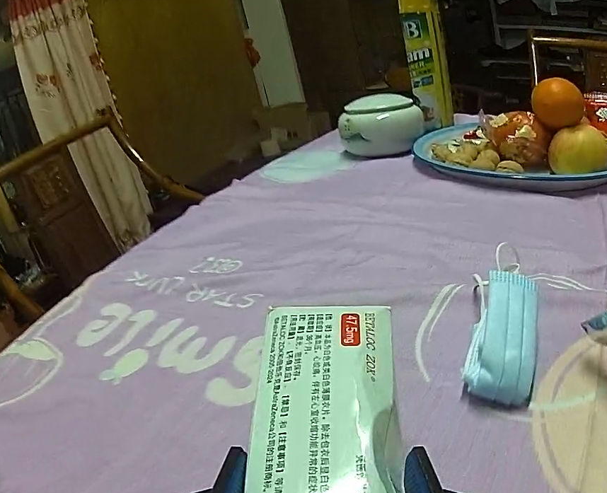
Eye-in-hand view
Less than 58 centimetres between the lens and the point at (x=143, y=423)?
Yes
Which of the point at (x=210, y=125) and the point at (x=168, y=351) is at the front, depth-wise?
point at (x=168, y=351)
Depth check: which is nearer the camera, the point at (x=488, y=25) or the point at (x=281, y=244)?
point at (x=281, y=244)
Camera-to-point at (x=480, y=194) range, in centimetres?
45.7
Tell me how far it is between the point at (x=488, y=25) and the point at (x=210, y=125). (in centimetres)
394.9
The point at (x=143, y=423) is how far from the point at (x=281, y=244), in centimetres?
23.7
